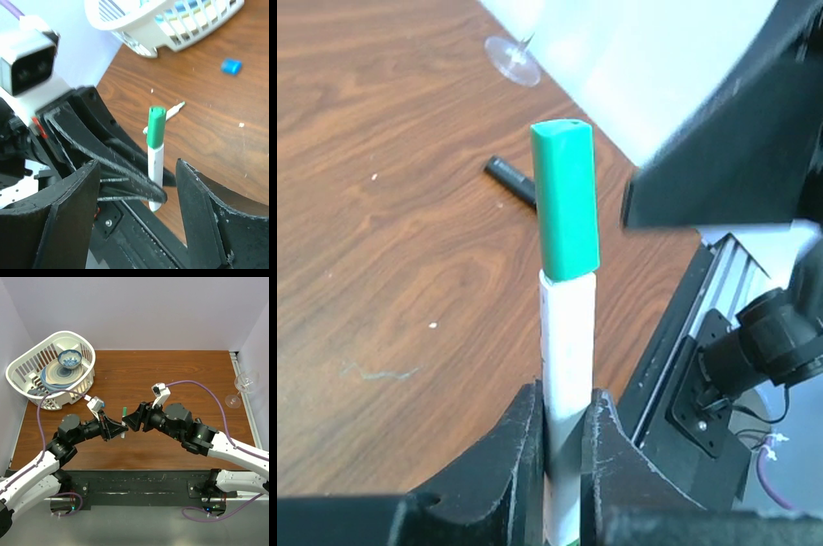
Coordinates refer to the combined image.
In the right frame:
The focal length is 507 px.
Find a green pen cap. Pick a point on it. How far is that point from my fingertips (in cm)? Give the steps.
Where the fingertips would meet: at (567, 399), depth ~ 14.8 cm
Green pen cap: at (565, 195), depth ~ 9.7 cm
Forward = object depth - fingertip depth = 9.7 - 14.8 = -5.1 cm
Right of the fingertips ~ 0.2 cm
Down from the fingertips ~ -4.7 cm
Total distance = sqrt(forward**2 + right**2 + down**2) = sqrt((-5.1)**2 + 0.2**2 + (-4.7)**2) = 6.9 cm
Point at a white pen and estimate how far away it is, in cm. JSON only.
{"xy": [568, 340], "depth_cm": 11.3}
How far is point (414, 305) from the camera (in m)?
0.377
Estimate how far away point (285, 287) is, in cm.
32.4
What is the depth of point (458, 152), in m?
0.494
